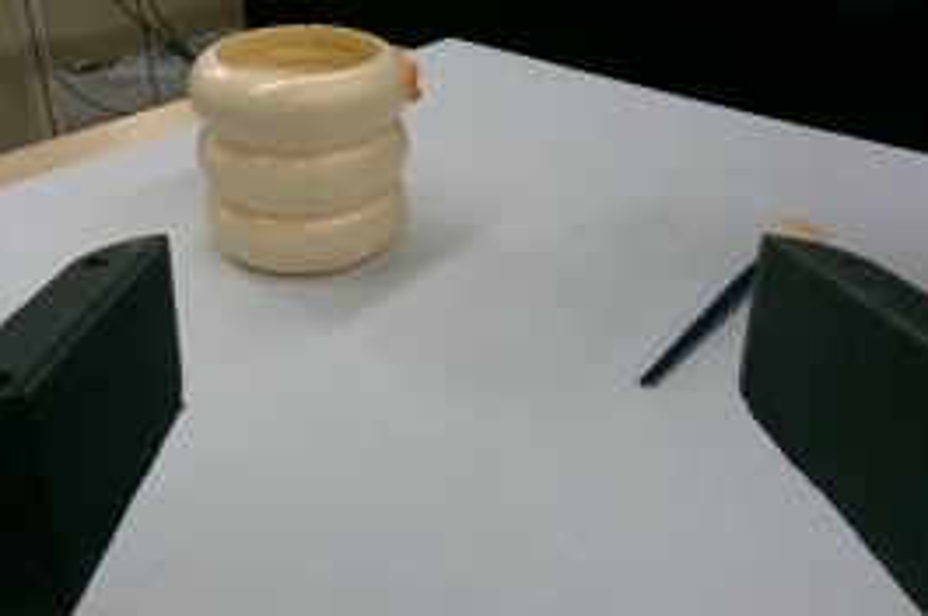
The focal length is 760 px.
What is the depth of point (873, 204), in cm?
44.3
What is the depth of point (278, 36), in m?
0.40
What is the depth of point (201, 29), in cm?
179.8
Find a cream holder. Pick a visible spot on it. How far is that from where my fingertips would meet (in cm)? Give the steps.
Where the fingertips would meet: at (467, 274), depth ≈ 11.4 cm
Cream holder: at (302, 92), depth ≈ 32.1 cm
Forward = object depth - fingertip depth = 32.1 - 11.4 = 20.7 cm
Right of the fingertips ≈ -5.2 cm
Down from the fingertips ≈ -6.3 cm
Straight-line distance = √(forward² + right² + down²) = √(20.7² + (-5.2)² + (-6.3)²) = 22.3 cm
